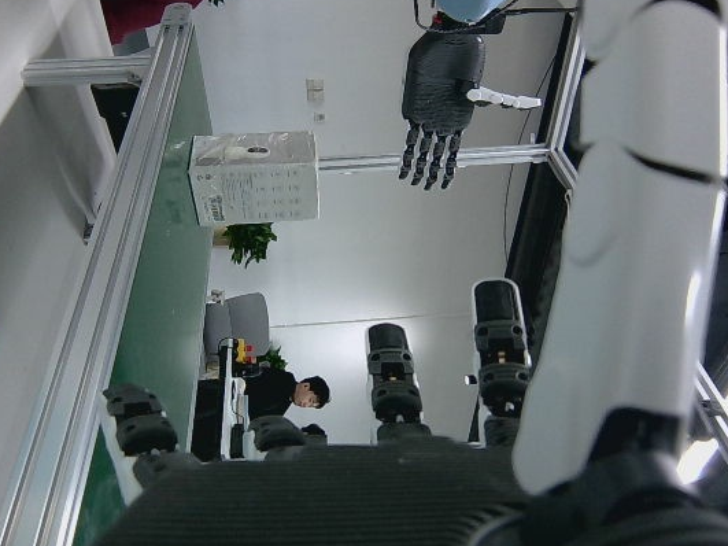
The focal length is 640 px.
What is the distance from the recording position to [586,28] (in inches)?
5.74

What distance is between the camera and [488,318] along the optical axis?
24.9 cm

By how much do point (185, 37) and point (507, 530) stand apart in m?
1.06

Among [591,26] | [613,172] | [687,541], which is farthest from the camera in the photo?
[591,26]

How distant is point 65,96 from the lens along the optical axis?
1.01m

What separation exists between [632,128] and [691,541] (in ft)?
0.25

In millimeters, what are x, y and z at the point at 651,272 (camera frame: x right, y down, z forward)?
(43, 0, 97)

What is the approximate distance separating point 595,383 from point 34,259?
89.1 cm

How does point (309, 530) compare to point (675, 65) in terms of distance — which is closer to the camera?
point (309, 530)

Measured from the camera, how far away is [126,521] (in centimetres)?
8.3

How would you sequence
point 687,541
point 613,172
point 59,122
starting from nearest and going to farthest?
point 687,541
point 613,172
point 59,122

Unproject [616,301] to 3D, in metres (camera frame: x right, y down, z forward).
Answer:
(0.038, 0.004, 0.098)

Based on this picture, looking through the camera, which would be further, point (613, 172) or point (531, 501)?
point (613, 172)

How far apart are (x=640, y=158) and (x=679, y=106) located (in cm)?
2.2

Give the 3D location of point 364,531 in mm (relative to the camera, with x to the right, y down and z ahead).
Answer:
(0, 33, 83)

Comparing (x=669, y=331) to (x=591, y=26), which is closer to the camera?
(x=669, y=331)

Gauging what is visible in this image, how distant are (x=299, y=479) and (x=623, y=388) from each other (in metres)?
0.05

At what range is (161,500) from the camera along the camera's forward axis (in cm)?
8.7

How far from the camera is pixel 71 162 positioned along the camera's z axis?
3.338 feet

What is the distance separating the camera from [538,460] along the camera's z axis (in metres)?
0.10

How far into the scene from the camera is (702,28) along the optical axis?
129 mm

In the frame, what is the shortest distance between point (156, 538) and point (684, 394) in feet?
0.25

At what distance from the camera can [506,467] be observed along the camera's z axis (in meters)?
0.10
